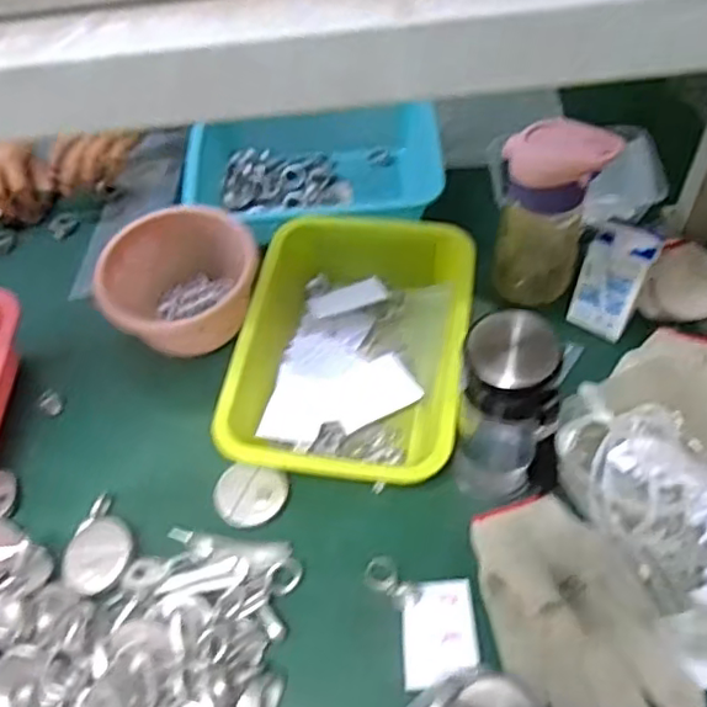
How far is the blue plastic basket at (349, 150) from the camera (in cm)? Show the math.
Endpoints: (180, 191), (444, 163)
Physical span ~ 29.8 cm
Span in the image = sqrt((444 - 180)**2 + (191 - 163)**2) = 265 px
Focal length ~ 730 px
Depth = focal length * physical span / span in the image = 730 * 29.8 / 265 = 82.1 cm
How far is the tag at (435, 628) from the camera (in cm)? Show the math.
Endpoints: (426, 582), (426, 689)
Physical span ~ 8.2 cm
Span in the image = 689 - 582 = 107 px
Depth = focal length * physical span / span in the image = 730 * 8.2 / 107 = 55.9 cm
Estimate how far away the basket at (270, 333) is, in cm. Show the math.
Endpoints: (345, 217), (345, 480)
Physical span ~ 23.9 cm
Span in the image = 480 - 217 = 263 px
Depth = focal length * physical span / span in the image = 730 * 23.9 / 263 = 66.3 cm
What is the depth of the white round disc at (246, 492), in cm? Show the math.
Endpoints: (212, 495), (288, 495)
Physical span ~ 6.4 cm
Span in the image = 288 - 212 = 76 px
Depth = focal length * physical span / span in the image = 730 * 6.4 / 76 = 61.5 cm
